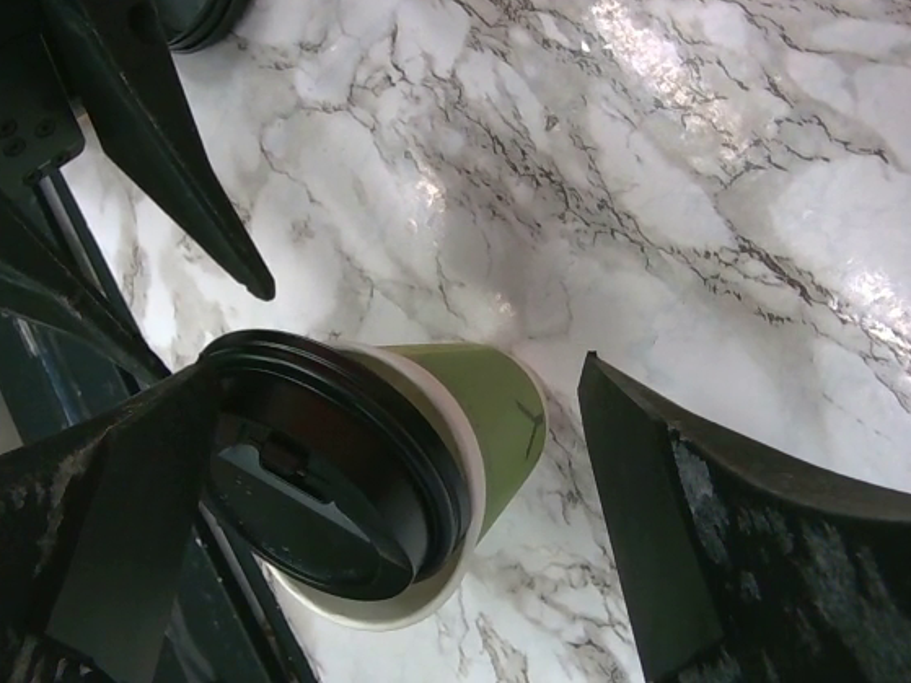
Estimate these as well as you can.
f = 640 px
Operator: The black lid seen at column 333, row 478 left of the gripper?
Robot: Yep
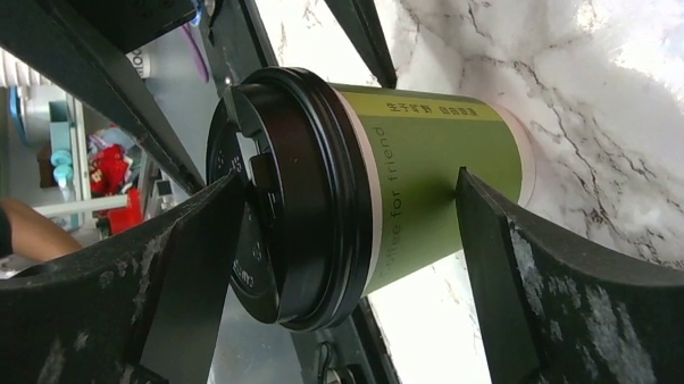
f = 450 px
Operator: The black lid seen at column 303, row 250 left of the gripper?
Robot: Yep
